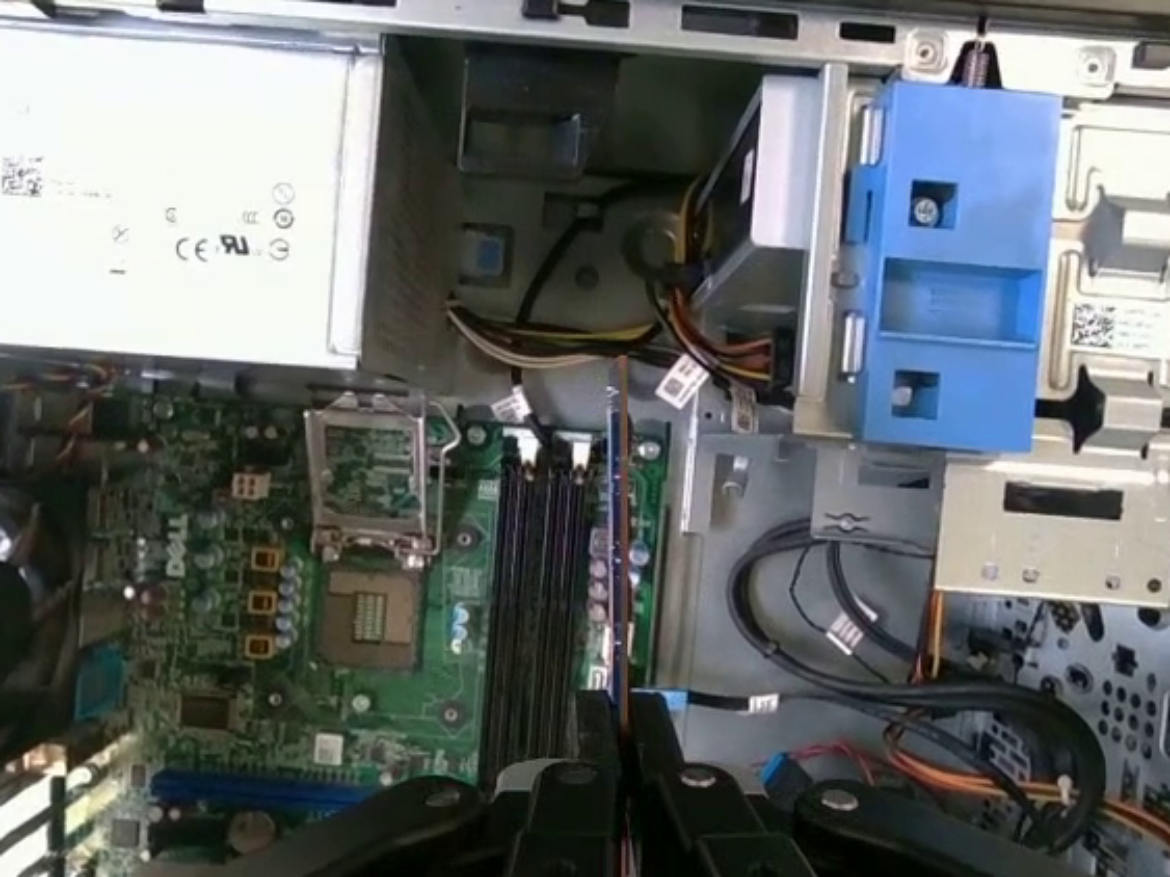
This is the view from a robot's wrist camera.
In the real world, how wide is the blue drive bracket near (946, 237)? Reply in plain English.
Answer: From the image, the width of the blue drive bracket near (946, 237) is estimated at 0.043 m.
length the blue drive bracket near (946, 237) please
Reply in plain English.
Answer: Lengthwise, the blue drive bracket near (946, 237) comes in at around 0.081 m.
